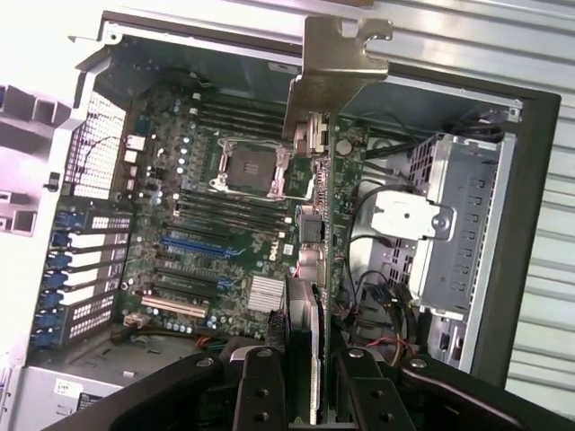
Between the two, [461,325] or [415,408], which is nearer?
[415,408]

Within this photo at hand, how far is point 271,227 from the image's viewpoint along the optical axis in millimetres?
467

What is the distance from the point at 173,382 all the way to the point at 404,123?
0.43m

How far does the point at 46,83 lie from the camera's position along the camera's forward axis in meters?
0.50

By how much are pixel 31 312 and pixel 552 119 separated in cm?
50.8

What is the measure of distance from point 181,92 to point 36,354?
34.6 centimetres

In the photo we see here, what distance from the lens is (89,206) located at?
0.39 metres

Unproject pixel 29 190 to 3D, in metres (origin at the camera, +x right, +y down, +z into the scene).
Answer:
(-0.364, -0.041, 0.495)

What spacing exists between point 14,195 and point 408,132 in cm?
53.3

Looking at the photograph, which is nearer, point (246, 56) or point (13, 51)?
point (246, 56)

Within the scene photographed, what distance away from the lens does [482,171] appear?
0.38 meters

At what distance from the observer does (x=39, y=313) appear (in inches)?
13.79

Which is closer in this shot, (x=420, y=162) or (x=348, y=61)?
(x=348, y=61)

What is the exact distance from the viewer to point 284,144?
1.528ft

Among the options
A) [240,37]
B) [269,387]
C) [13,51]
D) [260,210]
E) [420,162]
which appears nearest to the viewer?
[269,387]

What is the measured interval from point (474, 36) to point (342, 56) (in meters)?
0.51

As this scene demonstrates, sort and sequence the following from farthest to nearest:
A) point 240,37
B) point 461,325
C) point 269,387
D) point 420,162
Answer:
point 420,162, point 461,325, point 240,37, point 269,387

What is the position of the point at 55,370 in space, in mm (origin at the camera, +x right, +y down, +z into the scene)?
(-219, 143, 331)

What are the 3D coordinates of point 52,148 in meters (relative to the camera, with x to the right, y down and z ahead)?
(-0.218, -0.066, 0.326)

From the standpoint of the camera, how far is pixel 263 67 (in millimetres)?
365

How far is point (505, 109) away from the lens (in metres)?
0.32

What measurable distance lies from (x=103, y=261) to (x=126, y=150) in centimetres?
14.2

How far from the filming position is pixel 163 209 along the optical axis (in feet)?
1.55
